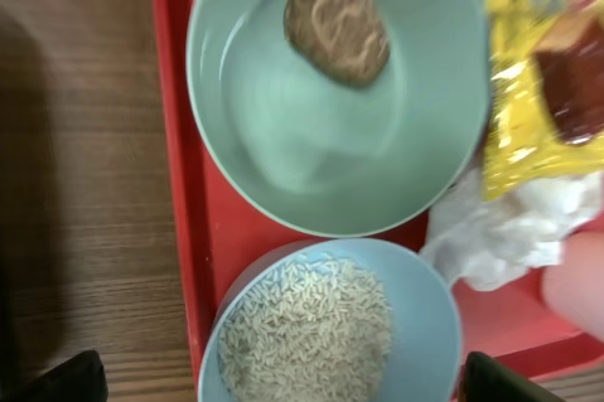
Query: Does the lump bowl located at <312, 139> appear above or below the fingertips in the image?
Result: above
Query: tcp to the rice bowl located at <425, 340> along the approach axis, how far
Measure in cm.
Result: 8.2 cm
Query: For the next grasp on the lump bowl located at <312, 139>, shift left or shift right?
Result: right
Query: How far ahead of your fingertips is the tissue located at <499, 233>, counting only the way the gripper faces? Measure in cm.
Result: 8.9 cm
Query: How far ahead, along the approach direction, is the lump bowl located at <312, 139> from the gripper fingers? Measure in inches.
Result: 4.7 in
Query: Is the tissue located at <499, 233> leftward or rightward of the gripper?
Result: right
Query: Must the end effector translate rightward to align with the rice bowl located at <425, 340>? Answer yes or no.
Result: yes
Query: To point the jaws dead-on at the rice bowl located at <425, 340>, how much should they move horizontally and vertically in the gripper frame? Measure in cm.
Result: right by 6.8 cm; down by 6.3 cm
